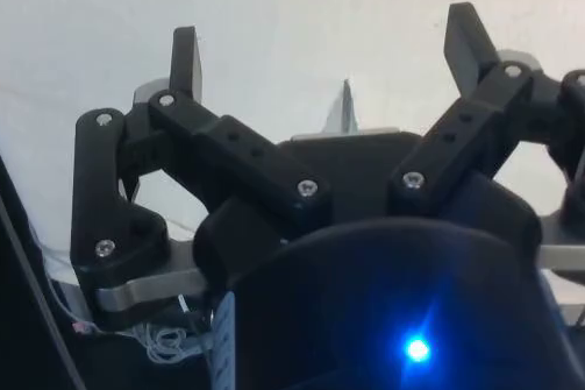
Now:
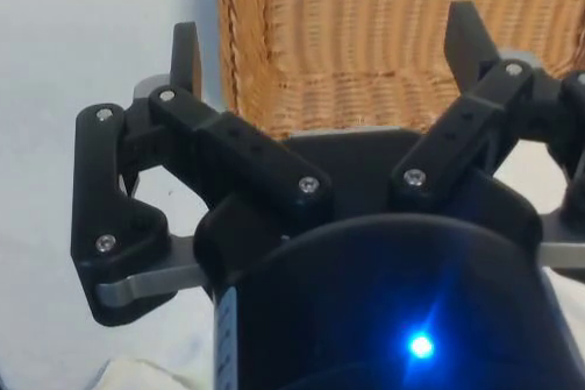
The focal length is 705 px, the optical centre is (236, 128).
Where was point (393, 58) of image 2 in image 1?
out of view
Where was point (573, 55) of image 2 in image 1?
out of view
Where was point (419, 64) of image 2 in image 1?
out of view
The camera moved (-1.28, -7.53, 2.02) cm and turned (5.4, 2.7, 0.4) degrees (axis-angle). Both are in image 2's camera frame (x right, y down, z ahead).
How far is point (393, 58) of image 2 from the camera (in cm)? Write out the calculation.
In image 1: out of view, so can't triangulate
Estimated depth ≈ 54.5 cm
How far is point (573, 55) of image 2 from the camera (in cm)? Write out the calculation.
In image 1: out of view, so can't triangulate
Estimated depth ≈ 55.1 cm
